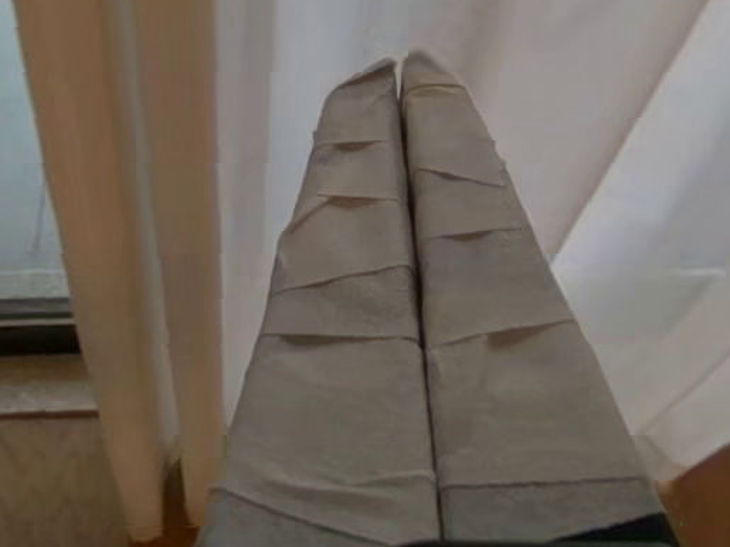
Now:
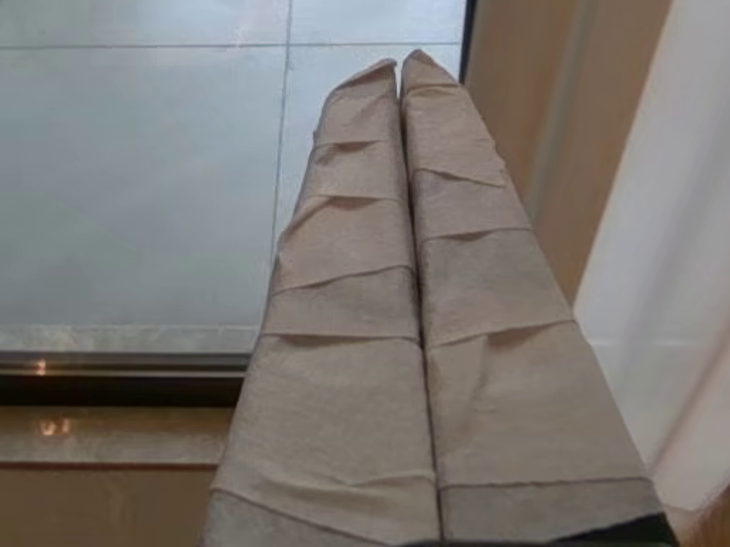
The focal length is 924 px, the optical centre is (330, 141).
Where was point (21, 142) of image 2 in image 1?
out of view
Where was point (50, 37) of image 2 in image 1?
out of view
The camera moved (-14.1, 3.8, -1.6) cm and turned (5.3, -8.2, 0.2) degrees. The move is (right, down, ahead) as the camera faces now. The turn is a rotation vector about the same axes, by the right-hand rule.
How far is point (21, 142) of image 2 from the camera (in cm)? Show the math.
Same point in image 1: out of view, so can't triangulate
Depth ≈ 158.1 cm
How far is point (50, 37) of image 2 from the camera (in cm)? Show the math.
Same point in image 1: out of view, so can't triangulate
Depth ≈ 173.4 cm
